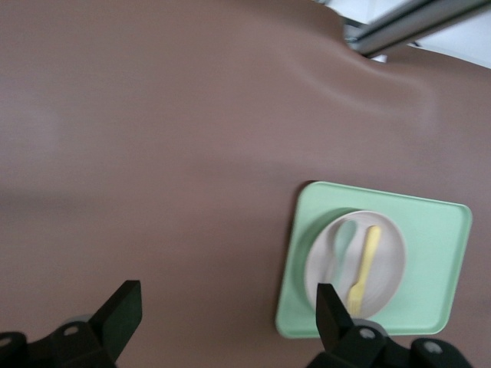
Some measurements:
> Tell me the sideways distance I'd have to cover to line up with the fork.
right 22.3 cm
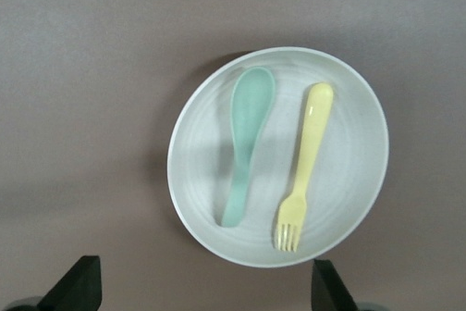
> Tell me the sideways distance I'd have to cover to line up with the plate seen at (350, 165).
right 12.7 cm
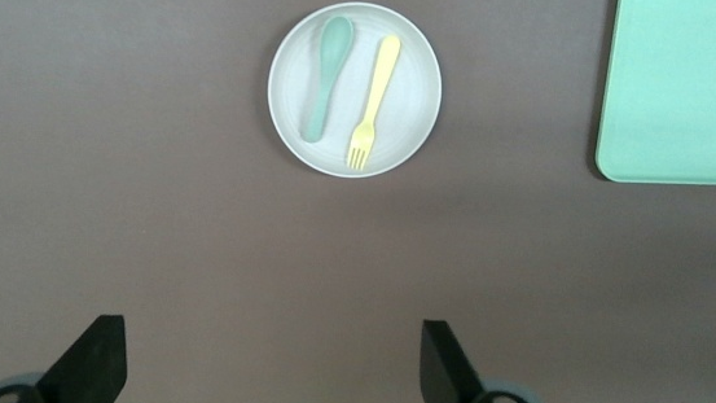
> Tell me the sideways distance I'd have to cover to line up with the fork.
right 7.8 cm
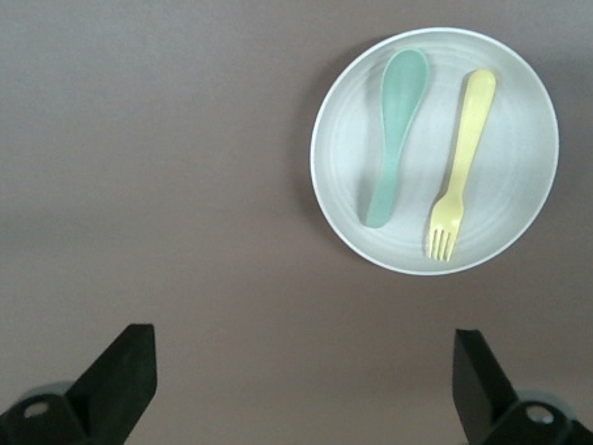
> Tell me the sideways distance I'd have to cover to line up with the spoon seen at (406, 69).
right 6.3 cm
